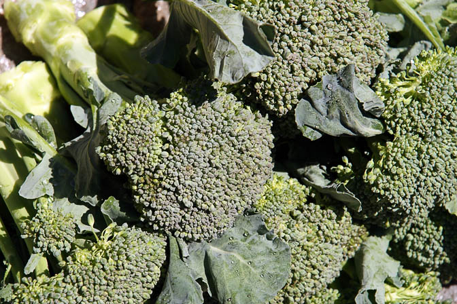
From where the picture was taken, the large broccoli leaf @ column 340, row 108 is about 42.8 centimetres away.
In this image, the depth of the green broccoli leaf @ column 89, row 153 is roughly 43.8 centimetres.
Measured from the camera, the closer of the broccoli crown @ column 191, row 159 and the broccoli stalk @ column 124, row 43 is the broccoli crown.
